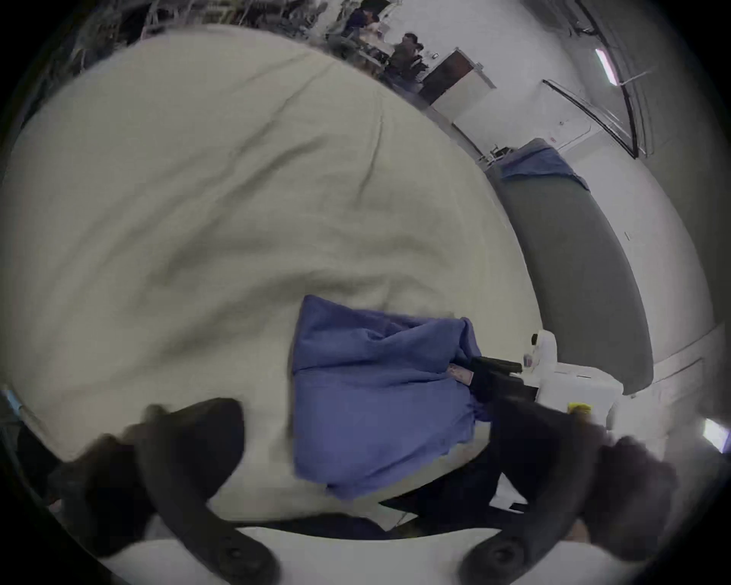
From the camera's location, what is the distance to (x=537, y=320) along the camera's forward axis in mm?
690

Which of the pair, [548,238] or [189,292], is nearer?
[189,292]

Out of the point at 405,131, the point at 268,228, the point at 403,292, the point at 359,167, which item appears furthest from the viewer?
the point at 405,131

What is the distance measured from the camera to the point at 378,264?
0.26 m

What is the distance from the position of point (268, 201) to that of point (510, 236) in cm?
102.5

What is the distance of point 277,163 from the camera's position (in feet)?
0.74

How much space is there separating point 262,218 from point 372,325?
0.506 ft

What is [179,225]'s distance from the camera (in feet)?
0.46

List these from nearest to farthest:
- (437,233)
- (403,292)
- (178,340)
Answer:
(178,340) < (403,292) < (437,233)

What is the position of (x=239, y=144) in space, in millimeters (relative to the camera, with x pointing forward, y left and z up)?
(199, 158, 185)

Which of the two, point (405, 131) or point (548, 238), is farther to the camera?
point (548, 238)

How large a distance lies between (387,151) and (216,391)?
19.54 inches

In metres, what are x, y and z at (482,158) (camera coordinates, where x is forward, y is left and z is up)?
(5.472, -3.744, 4.343)

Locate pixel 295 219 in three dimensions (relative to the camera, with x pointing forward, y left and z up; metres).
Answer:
(0.214, 0.075, 0.078)

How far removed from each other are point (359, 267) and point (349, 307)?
5.2cm

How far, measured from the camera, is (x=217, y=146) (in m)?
0.18

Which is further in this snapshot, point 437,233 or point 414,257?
point 437,233

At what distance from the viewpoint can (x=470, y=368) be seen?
0.25m

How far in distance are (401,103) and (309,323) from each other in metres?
1.08

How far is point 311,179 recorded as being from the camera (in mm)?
247

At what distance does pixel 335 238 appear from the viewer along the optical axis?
238mm

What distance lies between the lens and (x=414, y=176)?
0.42 metres

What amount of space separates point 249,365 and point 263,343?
21mm
